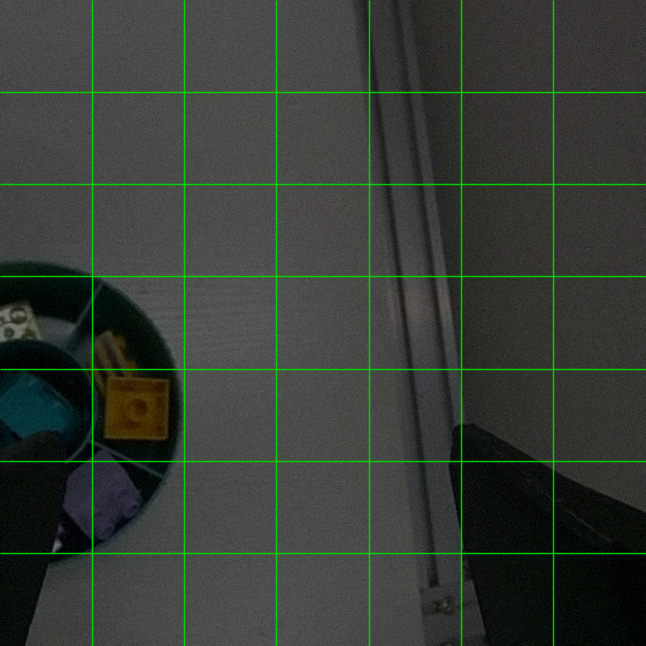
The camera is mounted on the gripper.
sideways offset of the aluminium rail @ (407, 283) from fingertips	10.5 centimetres to the right.
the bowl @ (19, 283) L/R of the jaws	Left.
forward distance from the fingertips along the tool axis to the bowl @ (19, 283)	17.4 centimetres.
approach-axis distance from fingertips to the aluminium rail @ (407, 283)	29.9 centimetres.
